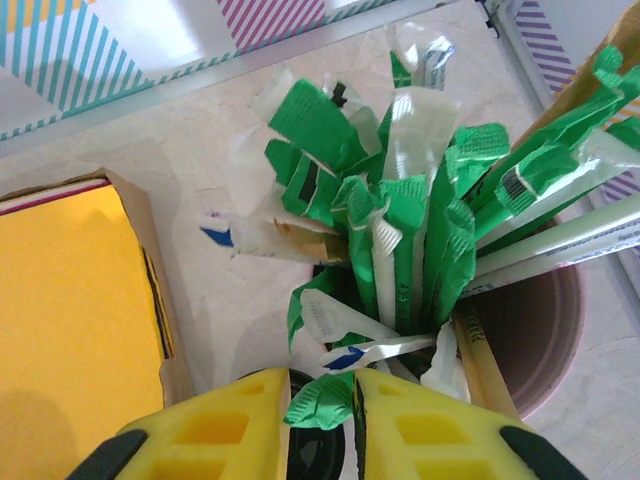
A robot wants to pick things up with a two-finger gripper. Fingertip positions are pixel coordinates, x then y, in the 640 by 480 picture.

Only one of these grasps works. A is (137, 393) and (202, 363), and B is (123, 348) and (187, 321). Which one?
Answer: A

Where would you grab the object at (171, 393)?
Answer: [[152, 385], [188, 373]]

